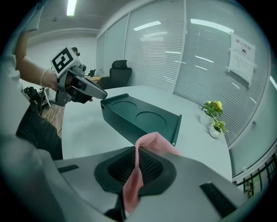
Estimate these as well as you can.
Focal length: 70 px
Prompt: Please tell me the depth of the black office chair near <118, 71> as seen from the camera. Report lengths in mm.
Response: 1058 millimetres.

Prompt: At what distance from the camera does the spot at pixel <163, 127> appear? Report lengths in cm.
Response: 14.4 centimetres.

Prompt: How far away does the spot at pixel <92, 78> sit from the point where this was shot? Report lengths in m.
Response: 1.461 metres.

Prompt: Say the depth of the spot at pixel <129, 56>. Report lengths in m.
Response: 0.969 metres.

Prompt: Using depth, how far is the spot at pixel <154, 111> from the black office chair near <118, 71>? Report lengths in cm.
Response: 121.3 centimetres.

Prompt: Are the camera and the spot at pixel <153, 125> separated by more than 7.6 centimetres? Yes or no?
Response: Yes.

